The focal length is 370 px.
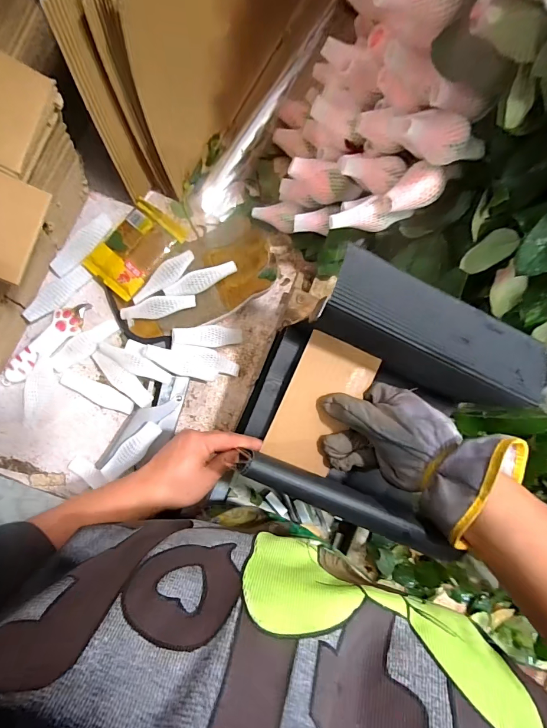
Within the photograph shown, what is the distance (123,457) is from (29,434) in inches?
4.93

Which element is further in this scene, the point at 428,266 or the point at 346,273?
the point at 428,266

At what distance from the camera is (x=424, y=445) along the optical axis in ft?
1.082

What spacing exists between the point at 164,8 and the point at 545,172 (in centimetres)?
34.0

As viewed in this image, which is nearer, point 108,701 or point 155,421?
point 108,701

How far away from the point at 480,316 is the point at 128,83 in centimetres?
36.8

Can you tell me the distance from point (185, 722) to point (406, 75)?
0.467 m

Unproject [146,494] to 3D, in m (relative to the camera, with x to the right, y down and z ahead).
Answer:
(-0.118, 0.122, 0.314)

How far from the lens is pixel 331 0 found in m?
0.532

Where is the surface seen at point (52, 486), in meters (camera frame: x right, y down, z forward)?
(-0.280, 0.157, 0.423)

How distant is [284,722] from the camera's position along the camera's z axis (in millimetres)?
118

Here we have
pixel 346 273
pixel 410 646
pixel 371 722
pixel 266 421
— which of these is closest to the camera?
pixel 371 722

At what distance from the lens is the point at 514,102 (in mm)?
303

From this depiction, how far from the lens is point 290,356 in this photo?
41.1 centimetres

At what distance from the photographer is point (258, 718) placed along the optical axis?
0.381 ft

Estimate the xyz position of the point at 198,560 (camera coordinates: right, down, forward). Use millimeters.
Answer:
(-39, 103, 175)

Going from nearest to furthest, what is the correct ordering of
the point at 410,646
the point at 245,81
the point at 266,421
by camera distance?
1. the point at 410,646
2. the point at 266,421
3. the point at 245,81

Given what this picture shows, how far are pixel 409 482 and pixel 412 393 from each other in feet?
0.292

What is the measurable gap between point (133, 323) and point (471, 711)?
445 millimetres

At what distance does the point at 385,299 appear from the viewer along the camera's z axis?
33.1 cm

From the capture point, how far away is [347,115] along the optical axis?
41.5 cm

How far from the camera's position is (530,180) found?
0.369 metres

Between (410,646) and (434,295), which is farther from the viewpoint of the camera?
(434,295)
